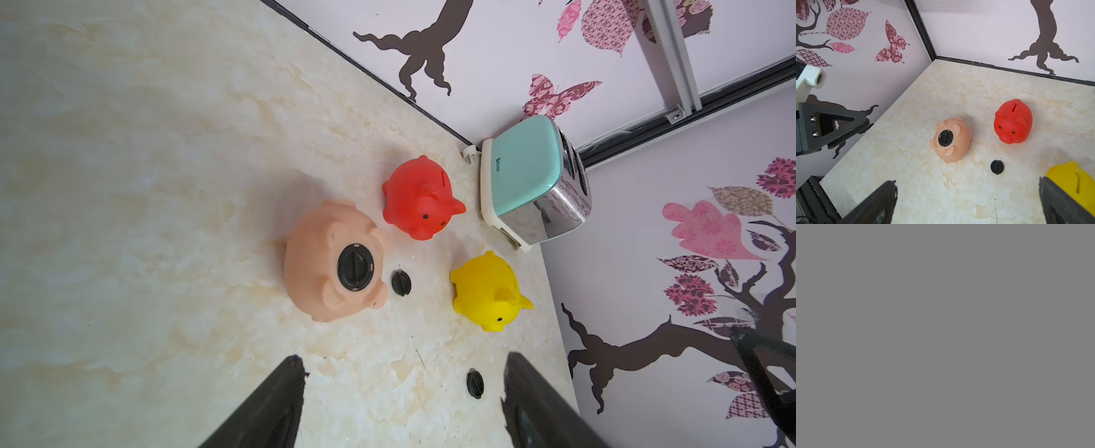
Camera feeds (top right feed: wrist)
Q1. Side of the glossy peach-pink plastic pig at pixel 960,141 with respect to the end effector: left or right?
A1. Left

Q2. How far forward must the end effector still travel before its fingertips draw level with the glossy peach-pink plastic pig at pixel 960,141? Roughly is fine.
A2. Approximately 10 in

